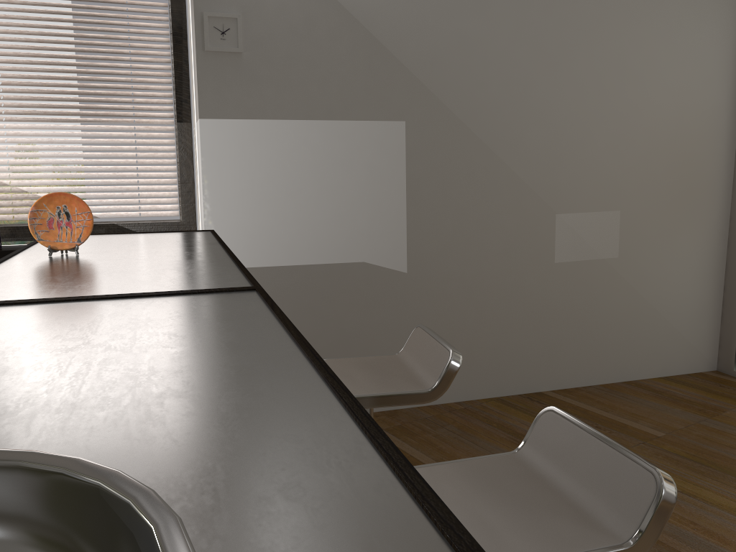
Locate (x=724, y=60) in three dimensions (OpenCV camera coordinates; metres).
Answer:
(2.27, -1.38, 4.06)

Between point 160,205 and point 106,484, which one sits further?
point 160,205

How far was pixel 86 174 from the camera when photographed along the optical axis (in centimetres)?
334

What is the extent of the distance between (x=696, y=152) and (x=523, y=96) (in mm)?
1315

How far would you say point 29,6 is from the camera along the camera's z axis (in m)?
12.7

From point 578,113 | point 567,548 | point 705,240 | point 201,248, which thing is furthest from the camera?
point 705,240

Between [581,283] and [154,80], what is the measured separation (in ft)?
9.05

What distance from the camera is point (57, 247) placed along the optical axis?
195 cm

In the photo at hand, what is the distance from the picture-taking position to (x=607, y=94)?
384cm

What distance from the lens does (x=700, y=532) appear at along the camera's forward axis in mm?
2460

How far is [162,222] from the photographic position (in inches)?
136

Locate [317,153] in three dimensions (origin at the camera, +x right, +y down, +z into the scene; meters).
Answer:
(-0.27, -0.65, 3.37)

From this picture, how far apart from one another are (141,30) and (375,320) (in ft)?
6.50

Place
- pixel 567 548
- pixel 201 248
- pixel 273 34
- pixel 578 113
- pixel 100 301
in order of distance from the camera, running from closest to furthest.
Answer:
pixel 567 548
pixel 100 301
pixel 201 248
pixel 273 34
pixel 578 113

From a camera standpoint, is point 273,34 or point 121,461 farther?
point 273,34

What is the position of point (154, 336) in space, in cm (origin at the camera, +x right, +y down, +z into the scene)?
(-33, 9, 99)

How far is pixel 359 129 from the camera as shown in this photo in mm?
3418

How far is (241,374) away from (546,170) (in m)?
3.32

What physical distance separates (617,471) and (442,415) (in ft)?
8.15

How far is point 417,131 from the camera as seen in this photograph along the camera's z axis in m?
3.52

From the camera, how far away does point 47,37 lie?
1316 cm

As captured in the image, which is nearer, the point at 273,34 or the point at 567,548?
the point at 567,548

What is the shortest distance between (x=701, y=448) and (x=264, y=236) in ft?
8.11
